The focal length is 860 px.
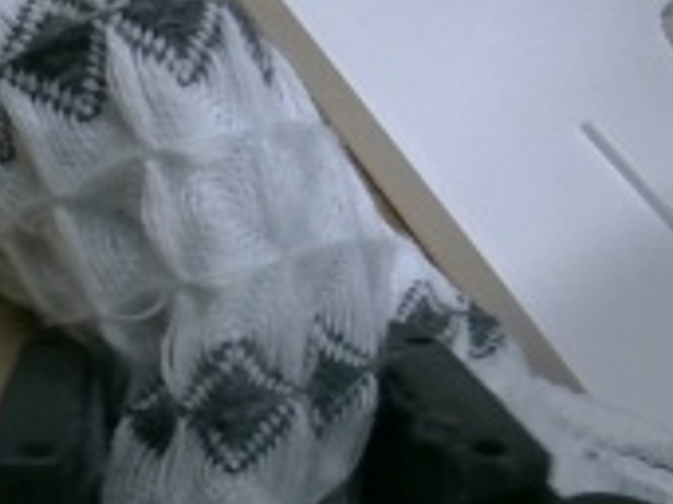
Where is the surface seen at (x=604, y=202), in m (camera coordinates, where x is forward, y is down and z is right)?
(0.156, -0.008, 0.043)

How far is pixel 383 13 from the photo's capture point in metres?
0.161

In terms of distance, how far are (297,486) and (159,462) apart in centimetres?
1.2

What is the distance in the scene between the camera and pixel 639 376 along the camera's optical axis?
0.138m

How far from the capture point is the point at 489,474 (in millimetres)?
71

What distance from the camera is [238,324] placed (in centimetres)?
7.3

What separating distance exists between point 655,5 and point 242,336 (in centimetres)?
15.2

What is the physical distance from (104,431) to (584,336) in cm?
8.4

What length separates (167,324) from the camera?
0.074 meters

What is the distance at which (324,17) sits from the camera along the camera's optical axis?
0.507 feet

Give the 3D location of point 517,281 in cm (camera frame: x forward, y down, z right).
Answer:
(13.8, 0.5, 2.7)

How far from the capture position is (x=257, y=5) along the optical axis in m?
0.157

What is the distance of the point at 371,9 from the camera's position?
16.0 centimetres

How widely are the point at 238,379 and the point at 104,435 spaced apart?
0.016 m

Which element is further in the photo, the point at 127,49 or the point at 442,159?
the point at 442,159

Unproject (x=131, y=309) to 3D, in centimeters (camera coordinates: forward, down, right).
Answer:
(7.5, 0.5, -1.8)

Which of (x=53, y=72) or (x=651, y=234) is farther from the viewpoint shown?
(x=651, y=234)

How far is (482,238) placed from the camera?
140 millimetres

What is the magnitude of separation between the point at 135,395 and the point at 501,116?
0.331 ft

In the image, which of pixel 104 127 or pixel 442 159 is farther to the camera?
pixel 442 159
